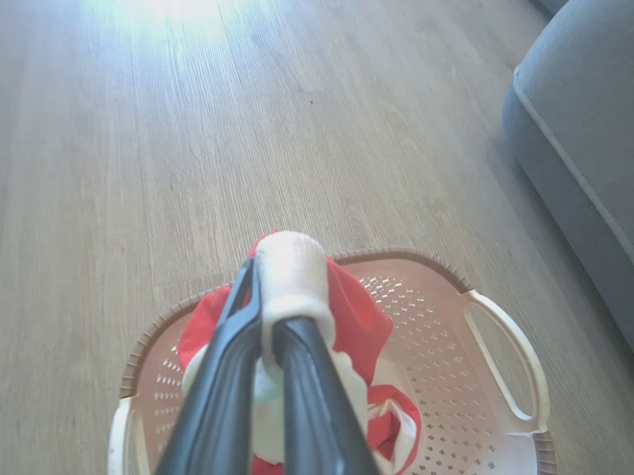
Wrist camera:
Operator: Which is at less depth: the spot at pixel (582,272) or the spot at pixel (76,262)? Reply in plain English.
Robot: I'd say the spot at pixel (76,262).
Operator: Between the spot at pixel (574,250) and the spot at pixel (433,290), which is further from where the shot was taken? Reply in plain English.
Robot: The spot at pixel (574,250) is the farther one.
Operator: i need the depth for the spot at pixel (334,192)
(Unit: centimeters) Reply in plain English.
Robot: Approximately 49.8 centimetres.
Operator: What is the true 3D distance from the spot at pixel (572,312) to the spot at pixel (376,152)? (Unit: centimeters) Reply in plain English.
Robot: I'd say 36.6 centimetres.
